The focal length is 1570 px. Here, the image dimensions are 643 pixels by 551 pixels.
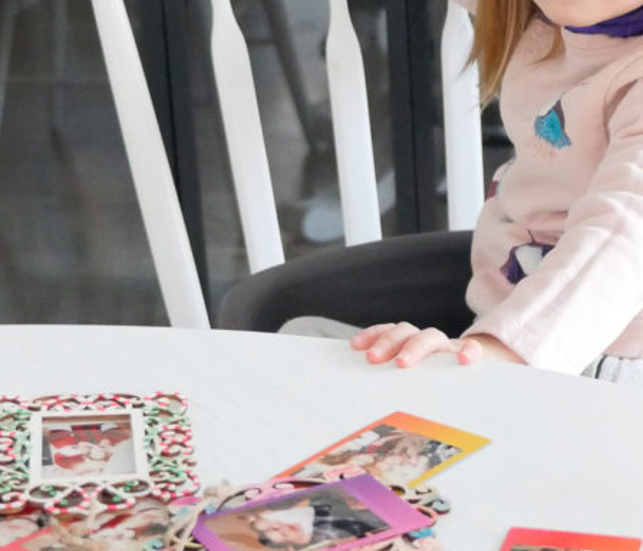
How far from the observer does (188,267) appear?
4.34 ft

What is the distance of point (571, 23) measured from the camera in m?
1.23

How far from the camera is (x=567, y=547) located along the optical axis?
0.67 meters

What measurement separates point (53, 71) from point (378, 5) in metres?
0.41

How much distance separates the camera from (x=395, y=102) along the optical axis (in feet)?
6.17

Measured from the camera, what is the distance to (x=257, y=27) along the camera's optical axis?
1.91m

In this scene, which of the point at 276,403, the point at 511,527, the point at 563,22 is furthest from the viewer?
the point at 563,22

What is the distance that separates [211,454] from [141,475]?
0.04 meters

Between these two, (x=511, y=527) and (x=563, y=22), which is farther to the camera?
(x=563, y=22)

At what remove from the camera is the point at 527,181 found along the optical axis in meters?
1.32

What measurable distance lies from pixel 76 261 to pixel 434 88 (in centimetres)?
52

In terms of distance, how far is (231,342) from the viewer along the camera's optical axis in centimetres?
91

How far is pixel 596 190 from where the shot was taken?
44.5 inches

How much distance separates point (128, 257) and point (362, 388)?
4.04 feet

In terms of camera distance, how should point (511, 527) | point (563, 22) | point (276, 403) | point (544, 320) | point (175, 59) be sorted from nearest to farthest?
point (511, 527) < point (276, 403) < point (544, 320) < point (563, 22) < point (175, 59)

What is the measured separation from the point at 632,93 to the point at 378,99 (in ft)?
2.40

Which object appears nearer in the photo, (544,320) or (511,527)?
(511,527)

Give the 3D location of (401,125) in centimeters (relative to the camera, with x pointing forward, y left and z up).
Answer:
(189, -10, 18)

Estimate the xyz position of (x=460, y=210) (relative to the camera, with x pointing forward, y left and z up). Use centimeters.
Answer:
(148, -13, 6)

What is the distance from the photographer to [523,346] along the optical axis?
102 cm

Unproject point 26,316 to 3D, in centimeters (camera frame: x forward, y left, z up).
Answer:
(206, 38, -5)

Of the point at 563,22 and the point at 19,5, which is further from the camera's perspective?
the point at 19,5

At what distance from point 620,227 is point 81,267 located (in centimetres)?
109
